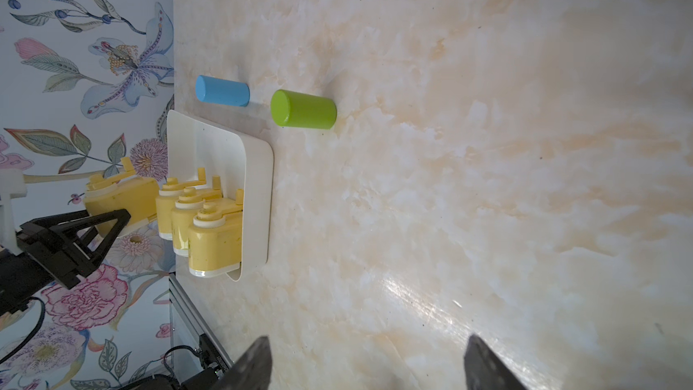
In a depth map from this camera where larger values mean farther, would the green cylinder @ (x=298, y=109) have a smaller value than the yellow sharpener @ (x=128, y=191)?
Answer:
yes
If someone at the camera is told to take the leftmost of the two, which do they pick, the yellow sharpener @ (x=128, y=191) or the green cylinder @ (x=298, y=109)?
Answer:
the yellow sharpener
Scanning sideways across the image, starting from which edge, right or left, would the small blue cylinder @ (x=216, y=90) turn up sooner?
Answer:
left
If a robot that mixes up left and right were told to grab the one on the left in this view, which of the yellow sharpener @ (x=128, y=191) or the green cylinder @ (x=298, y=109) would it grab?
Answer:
the green cylinder
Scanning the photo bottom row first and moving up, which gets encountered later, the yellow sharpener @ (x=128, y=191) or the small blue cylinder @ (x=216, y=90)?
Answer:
the small blue cylinder
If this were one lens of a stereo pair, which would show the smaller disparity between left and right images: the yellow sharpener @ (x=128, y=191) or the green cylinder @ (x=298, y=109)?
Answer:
the yellow sharpener
